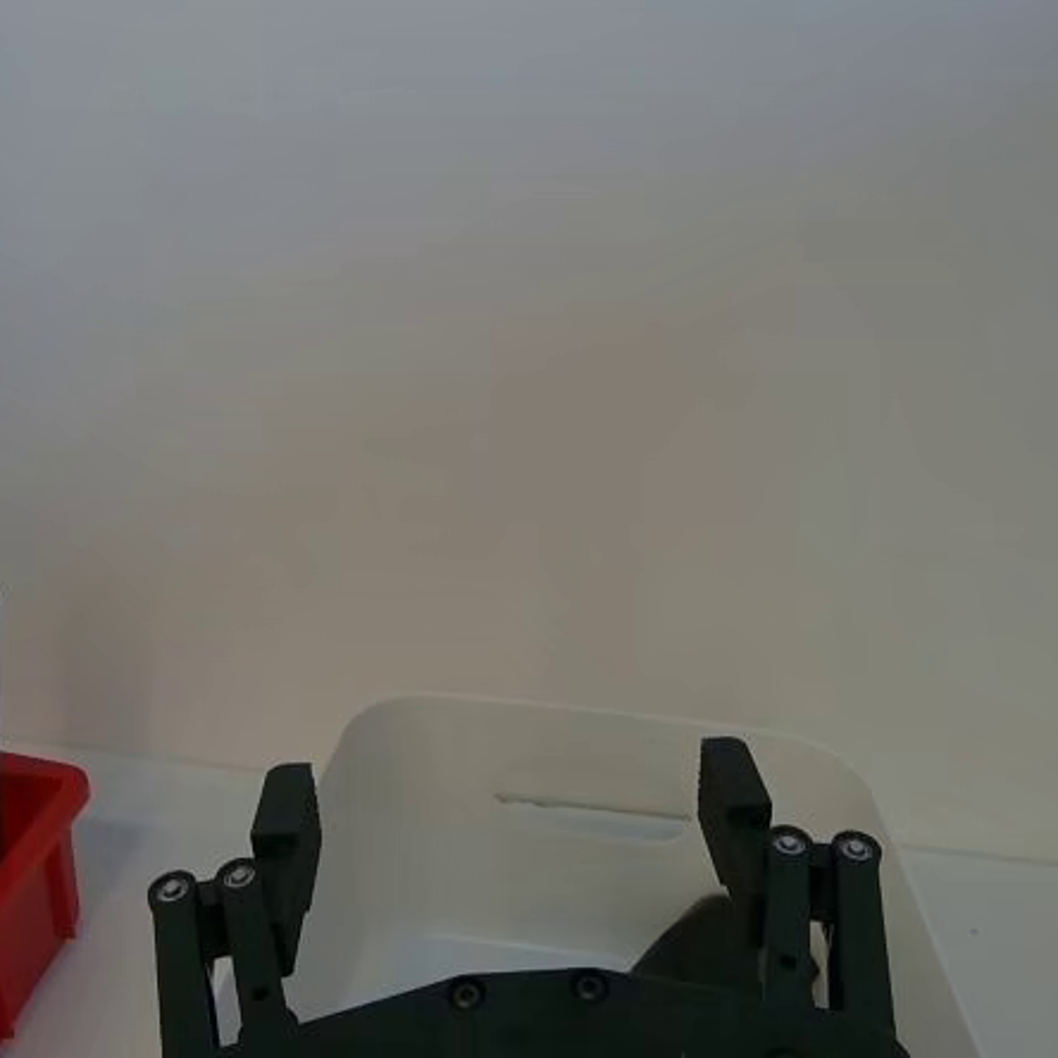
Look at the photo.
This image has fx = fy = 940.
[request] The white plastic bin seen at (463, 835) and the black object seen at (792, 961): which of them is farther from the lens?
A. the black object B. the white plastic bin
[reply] B
